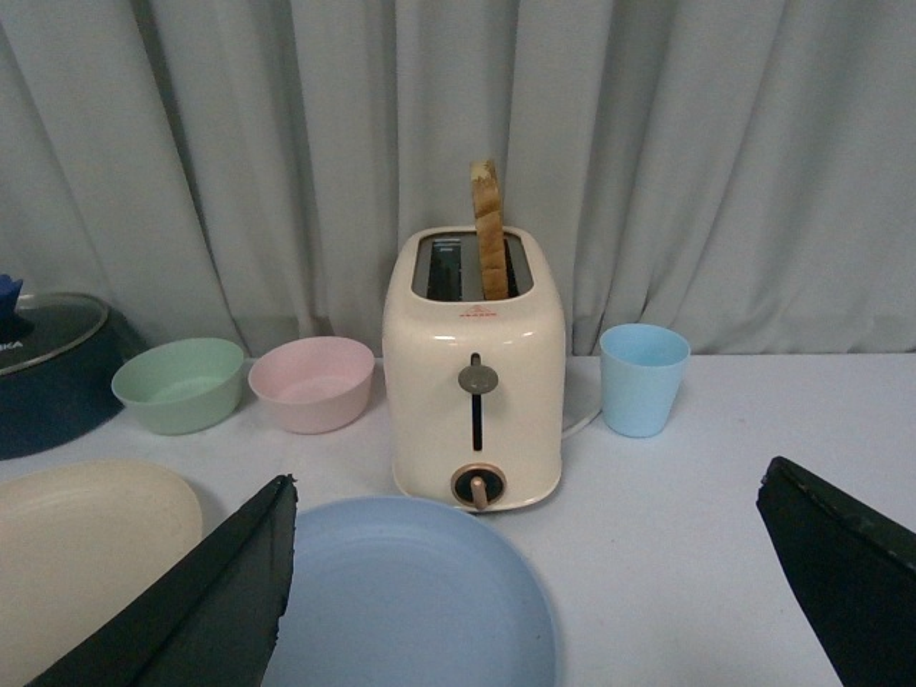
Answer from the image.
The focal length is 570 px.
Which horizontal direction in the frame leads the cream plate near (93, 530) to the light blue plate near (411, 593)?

Right.

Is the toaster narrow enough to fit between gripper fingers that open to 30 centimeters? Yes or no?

Yes.

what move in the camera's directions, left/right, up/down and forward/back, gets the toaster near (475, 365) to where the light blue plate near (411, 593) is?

4.2 centimeters left, then 15.2 centimeters down, then 1.9 centimeters forward.

